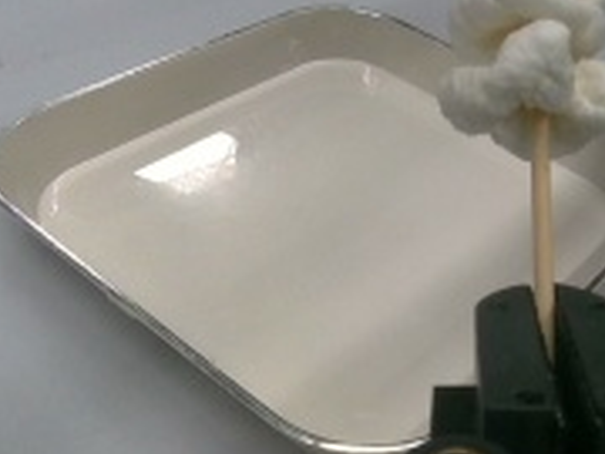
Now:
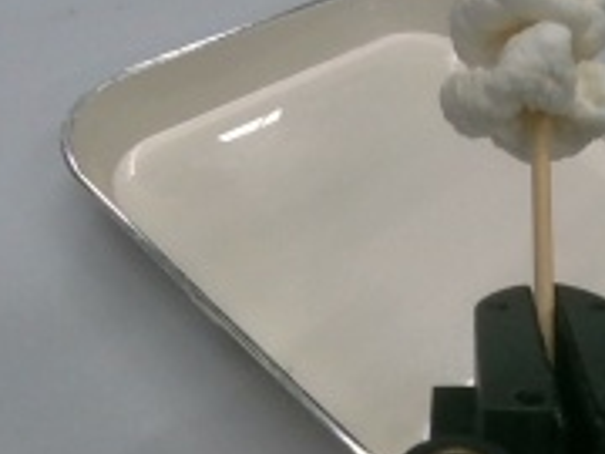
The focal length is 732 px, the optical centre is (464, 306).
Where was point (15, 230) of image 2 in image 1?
out of view
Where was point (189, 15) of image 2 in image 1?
[110, 55]
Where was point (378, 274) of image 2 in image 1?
[305, 278]
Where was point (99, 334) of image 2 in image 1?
[32, 350]
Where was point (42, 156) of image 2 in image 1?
out of view
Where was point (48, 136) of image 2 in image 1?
out of view
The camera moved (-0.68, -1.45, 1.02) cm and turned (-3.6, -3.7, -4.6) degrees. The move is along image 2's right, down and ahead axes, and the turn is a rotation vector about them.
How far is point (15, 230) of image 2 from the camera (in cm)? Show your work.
In image 1: out of view, so can't triangulate
Depth by eye ≈ 17.7 cm
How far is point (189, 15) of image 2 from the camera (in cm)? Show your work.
In image 1: (110, 55)
Lens distortion: small
Without the rotation = (110, 55) rotated by (3.6, 3.7, 4.6) degrees = (181, -16)
Parallax in y = -16 - 15 = -31 px
Pixels from centre = -16 - 306 = -322 px
Depth = (focal length * move down - pixels from centre * move ahead) / parallax = (732 * (-1.45) - (-322) * 1.02) / (-31) = (-1061.4 - (-328.44)) / (-31) = -732.96 / (-31) = 23.6 cm
